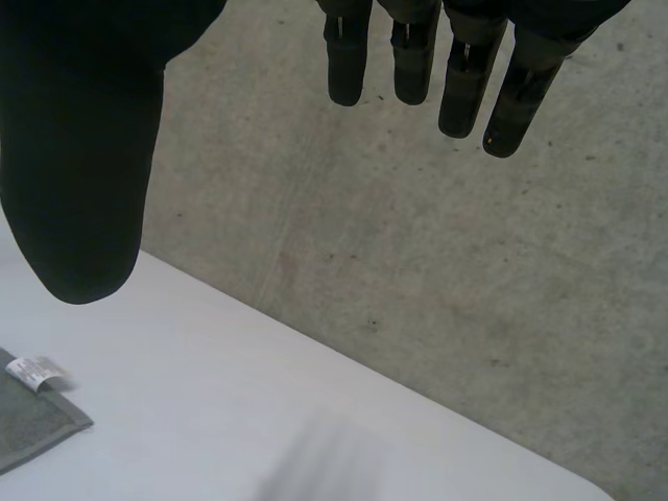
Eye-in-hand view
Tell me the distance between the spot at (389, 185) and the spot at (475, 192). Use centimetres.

I'd say 13.4 centimeters.

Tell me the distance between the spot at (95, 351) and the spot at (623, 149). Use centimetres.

I'd say 74.5 centimeters.

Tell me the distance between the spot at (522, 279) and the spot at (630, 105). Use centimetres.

I'd say 28.2 centimeters.

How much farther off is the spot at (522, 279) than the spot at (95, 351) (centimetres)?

The spot at (522, 279) sits 14.7 centimeters further back.

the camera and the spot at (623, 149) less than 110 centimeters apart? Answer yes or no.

Yes.

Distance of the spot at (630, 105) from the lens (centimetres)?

Its depth is about 56.5 centimeters.

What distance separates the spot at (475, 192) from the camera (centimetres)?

Roughly 63.7 centimeters from the viewpoint.

